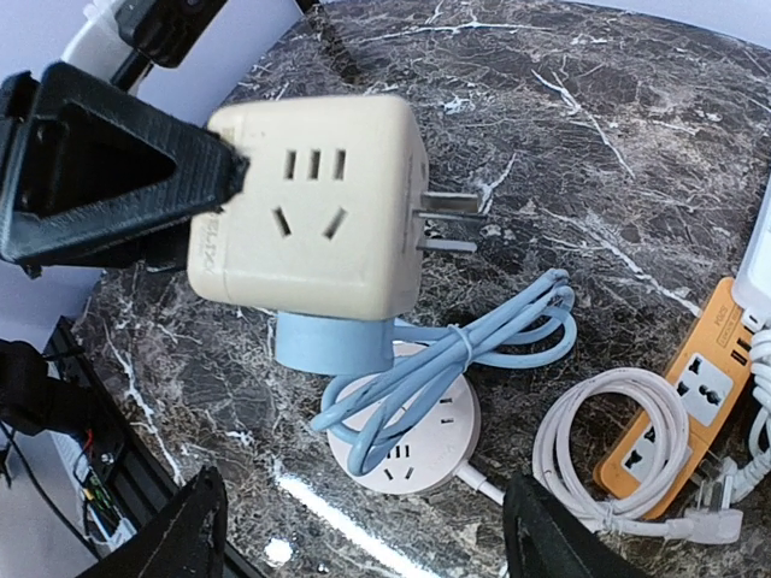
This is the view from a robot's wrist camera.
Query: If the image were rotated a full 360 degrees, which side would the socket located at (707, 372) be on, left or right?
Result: Right.
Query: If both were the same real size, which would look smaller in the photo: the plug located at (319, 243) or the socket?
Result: The socket.
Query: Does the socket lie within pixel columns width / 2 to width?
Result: Yes.
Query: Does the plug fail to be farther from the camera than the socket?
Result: Yes.
